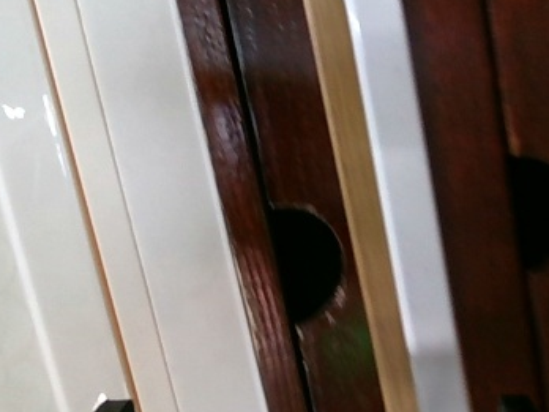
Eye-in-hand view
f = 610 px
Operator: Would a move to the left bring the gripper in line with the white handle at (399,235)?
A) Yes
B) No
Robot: B
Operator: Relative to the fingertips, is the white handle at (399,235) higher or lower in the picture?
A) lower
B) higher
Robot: B
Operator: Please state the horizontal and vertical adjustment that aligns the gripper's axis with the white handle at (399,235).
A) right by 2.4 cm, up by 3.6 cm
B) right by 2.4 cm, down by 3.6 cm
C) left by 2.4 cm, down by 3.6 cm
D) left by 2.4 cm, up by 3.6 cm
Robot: A
